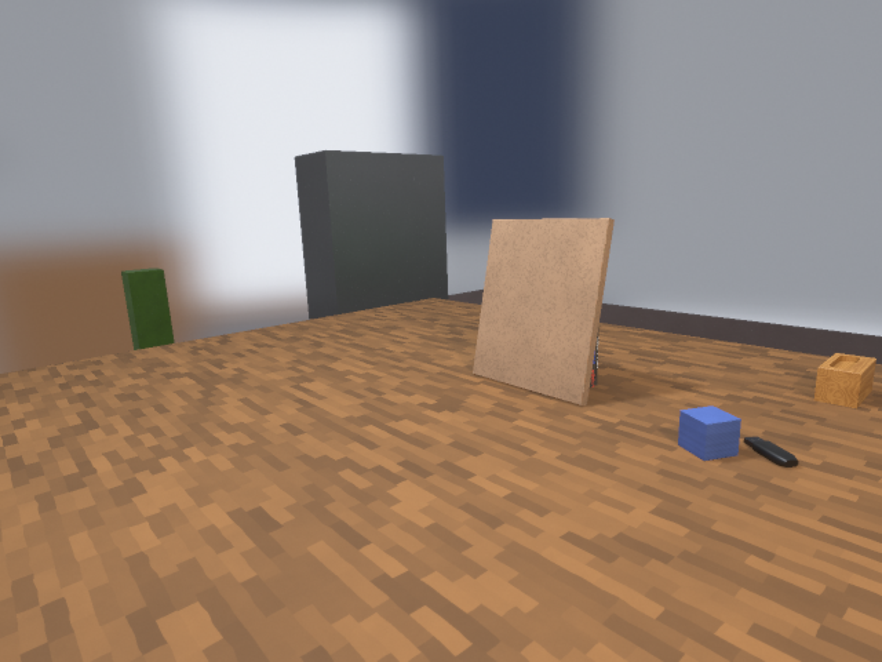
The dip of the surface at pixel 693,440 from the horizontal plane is 90 degrees.
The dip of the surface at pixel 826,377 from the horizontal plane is 89 degrees.
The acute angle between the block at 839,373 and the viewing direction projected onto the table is 47 degrees.
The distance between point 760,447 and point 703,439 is 5 centimetres.
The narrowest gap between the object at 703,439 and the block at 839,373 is 16 centimetres.
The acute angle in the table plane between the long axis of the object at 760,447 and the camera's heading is 8 degrees.
